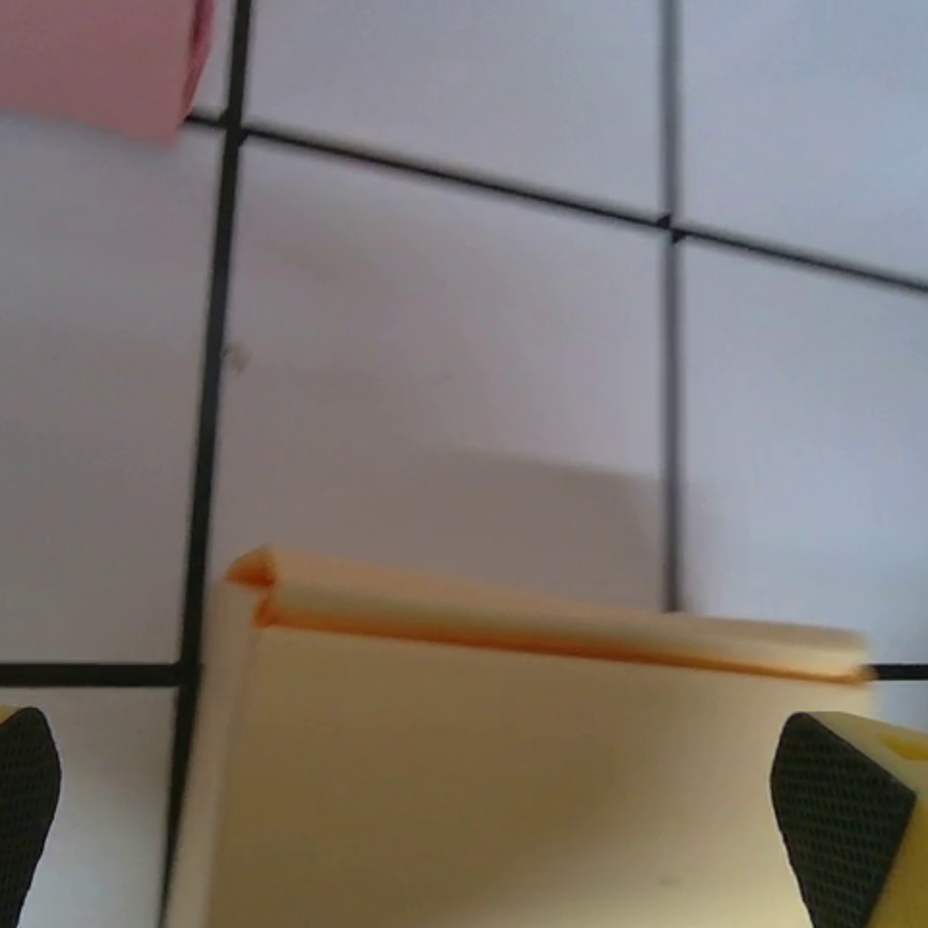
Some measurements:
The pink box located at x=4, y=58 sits 11.7 centimetres from the gripper's fingertips.
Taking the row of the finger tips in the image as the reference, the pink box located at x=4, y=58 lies above it.
